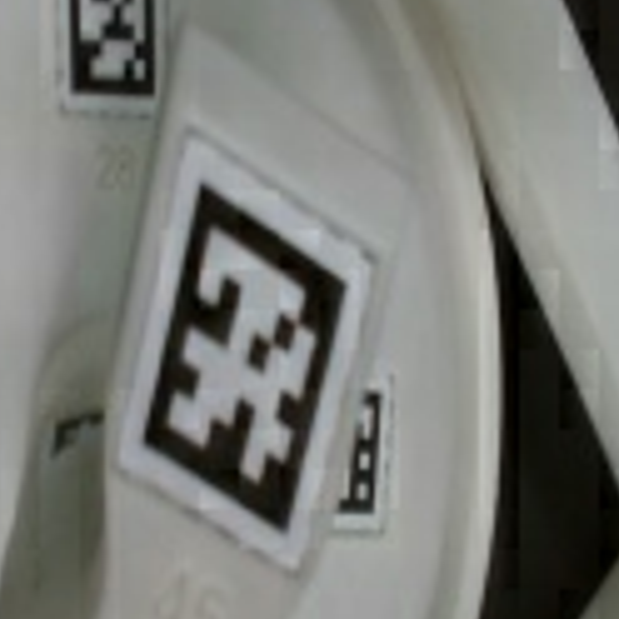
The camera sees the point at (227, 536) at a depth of 3.9 in.
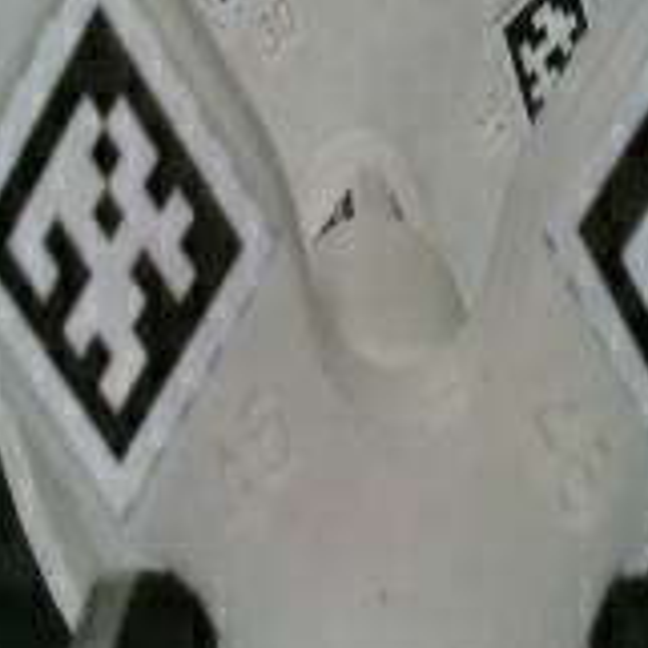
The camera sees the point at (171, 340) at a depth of 2.6 in.
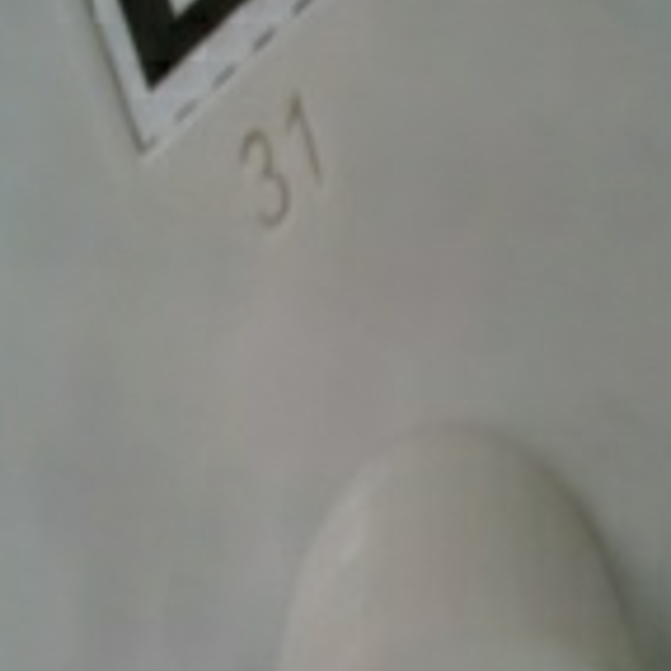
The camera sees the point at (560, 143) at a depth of 3.4 in.
